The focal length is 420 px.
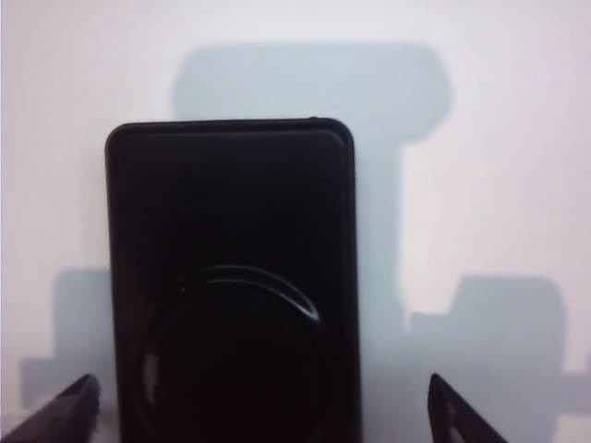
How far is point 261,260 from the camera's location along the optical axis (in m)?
0.112

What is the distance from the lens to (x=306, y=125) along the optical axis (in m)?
0.111

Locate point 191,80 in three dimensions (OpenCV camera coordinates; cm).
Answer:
(-3.3, -4.2, 12.8)

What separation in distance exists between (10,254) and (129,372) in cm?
5.8

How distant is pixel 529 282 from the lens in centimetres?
12.7

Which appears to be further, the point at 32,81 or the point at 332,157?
the point at 32,81

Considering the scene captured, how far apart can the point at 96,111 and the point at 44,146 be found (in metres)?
0.020

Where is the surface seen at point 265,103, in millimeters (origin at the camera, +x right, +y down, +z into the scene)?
(-11, -35, 127)

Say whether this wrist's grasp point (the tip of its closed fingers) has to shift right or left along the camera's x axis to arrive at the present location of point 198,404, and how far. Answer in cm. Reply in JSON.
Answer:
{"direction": "left", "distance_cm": 1.8}

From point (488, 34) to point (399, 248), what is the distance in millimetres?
68

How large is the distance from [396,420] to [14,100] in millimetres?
155

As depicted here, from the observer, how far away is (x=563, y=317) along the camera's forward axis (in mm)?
127

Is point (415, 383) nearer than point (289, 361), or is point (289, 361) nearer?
point (289, 361)

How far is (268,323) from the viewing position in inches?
4.33

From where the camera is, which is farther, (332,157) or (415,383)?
(415,383)

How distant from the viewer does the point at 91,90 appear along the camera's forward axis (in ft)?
0.425

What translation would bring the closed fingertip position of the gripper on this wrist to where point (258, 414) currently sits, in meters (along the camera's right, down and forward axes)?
(-0.002, 0.014, 0.015)

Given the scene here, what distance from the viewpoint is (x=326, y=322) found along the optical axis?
0.366 ft

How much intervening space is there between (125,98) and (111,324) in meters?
0.071

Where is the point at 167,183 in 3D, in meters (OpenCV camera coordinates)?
(-0.036, -0.010, 0.113)

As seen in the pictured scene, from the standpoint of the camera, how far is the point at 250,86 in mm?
127

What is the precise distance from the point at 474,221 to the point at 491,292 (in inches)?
0.86

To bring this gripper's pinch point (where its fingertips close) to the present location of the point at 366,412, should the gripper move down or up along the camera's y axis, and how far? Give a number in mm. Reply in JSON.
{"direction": "down", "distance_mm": 23}

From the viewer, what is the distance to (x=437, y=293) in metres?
0.128

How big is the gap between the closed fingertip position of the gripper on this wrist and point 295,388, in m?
0.018
